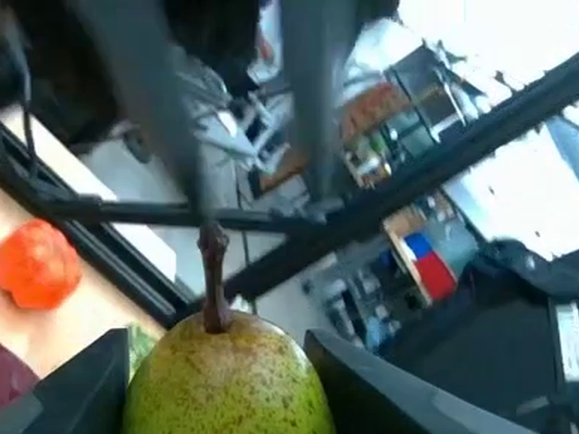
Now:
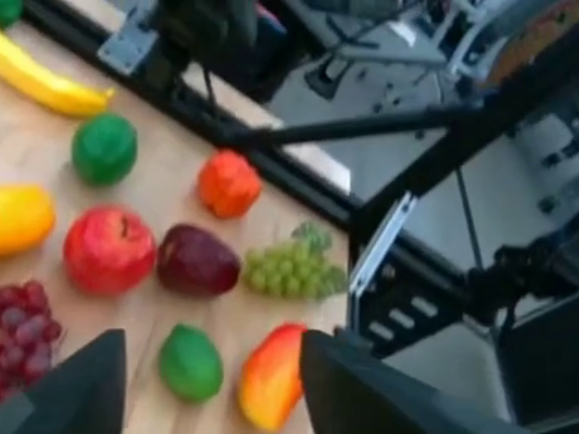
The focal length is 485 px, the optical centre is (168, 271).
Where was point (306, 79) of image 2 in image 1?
[125, 139]
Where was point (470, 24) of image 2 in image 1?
[265, 126]
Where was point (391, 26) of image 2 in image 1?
[219, 115]
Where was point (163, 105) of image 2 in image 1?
out of view
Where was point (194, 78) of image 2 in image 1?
[11, 119]
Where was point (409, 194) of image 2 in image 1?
[240, 298]
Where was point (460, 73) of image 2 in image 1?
[254, 166]
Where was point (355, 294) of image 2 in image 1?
hidden
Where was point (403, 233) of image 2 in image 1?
hidden
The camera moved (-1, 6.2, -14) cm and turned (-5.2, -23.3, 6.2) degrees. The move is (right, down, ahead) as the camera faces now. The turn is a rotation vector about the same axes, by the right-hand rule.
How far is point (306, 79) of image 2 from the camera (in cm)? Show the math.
Same point in image 1: (125, 139)
Lens distortion: small
With the camera's turn undone = (125, 139) rotated by (5.2, 23.3, -6.2) degrees = (311, 78)
Shift in x = 311 - 306 = 5 px, too small to triangulate
Estimated depth ≈ 318.6 cm
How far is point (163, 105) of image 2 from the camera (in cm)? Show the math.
Same point in image 1: out of view, so can't triangulate
Estimated depth ≈ 65.4 cm
